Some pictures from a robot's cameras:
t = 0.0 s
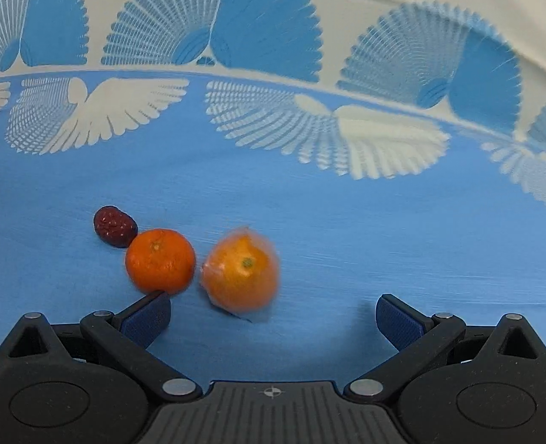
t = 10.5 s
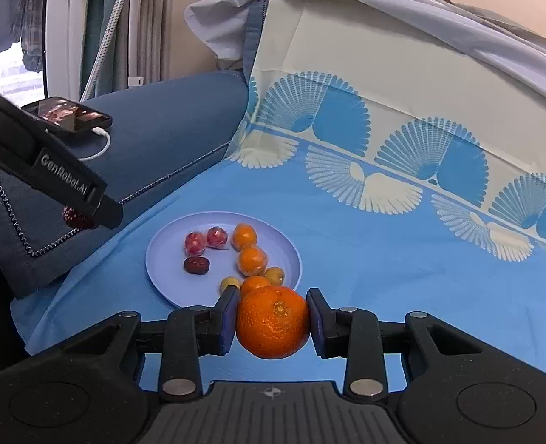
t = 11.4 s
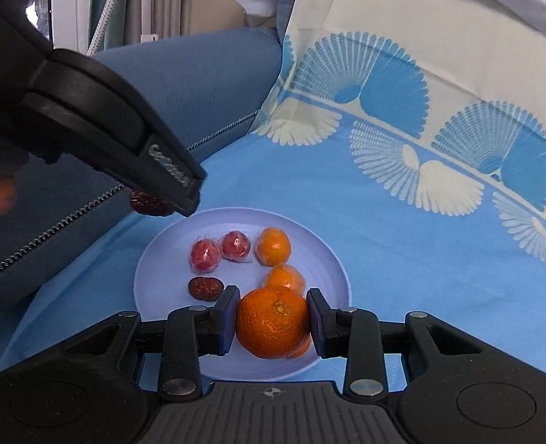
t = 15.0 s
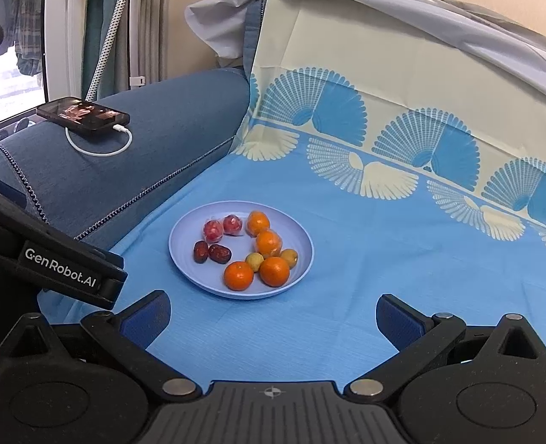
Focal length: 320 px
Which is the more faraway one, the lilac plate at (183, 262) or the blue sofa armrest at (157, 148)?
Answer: blue sofa armrest
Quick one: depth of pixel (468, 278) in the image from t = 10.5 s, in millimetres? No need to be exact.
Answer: 453
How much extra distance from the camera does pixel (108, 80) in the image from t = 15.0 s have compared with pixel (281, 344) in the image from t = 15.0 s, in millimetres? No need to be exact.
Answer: 497
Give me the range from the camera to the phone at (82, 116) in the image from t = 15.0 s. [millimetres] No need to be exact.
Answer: 376
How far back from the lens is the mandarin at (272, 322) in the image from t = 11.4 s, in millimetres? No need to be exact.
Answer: 118
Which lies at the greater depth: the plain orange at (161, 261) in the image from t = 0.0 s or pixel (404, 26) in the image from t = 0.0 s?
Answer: pixel (404, 26) in the image from t = 0.0 s
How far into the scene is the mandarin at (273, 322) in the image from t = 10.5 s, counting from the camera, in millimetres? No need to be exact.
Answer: 119
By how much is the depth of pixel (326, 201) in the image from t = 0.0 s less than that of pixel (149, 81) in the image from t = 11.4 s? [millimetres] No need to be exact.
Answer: 121
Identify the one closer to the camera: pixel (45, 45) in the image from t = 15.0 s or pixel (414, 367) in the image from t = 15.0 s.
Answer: pixel (414, 367) in the image from t = 15.0 s
